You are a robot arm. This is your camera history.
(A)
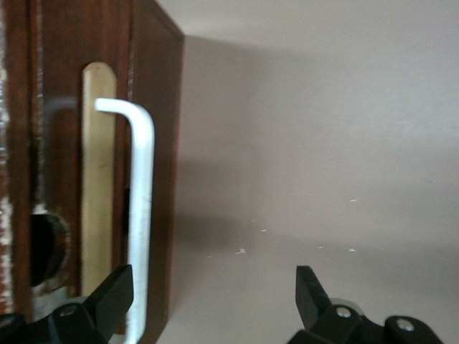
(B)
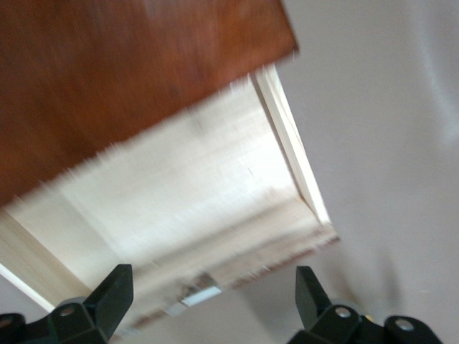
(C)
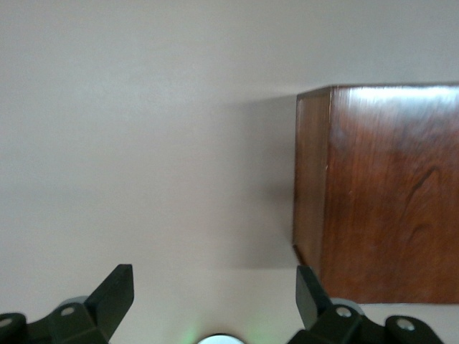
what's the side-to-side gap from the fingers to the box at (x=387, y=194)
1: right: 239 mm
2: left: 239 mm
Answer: 1
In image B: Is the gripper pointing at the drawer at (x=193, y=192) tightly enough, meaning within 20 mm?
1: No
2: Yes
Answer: 1
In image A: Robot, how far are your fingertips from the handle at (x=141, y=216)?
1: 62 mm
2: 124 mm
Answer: 1
